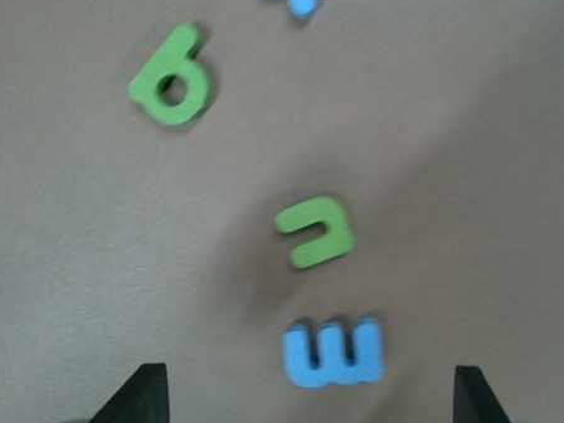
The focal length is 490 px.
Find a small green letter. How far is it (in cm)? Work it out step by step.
Pixel: (170, 62)
Edge pixels: (153, 55), (206, 100)
Span in the image = √((206 − 153)² + (100 − 55)²) = 70 px
Real span ≈ 2.4 cm
Depth = focal length × real span ÷ span in the image = 490 × 2.4 ÷ 70 = 16.8 cm
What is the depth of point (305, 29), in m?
0.176
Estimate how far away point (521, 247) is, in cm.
18.9
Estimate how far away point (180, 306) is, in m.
0.190
